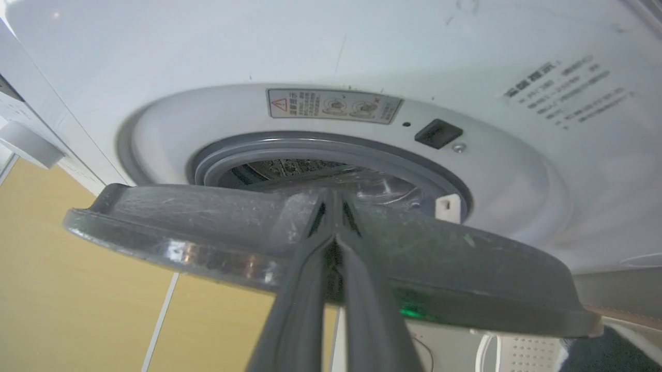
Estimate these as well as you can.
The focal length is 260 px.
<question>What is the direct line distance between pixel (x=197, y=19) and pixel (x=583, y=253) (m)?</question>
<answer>0.452 meters or so.</answer>
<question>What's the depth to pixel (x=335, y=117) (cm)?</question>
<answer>Around 17.0 centimeters.</answer>
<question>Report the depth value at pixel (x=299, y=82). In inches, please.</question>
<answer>I'd say 5.0 inches.</answer>
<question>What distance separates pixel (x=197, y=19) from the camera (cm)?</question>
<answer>Estimated at 10.2 centimeters.</answer>
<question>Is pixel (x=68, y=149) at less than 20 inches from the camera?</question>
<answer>yes</answer>
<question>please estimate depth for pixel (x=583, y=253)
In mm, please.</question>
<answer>The camera is 307 millimeters from pixel (x=583, y=253).</answer>
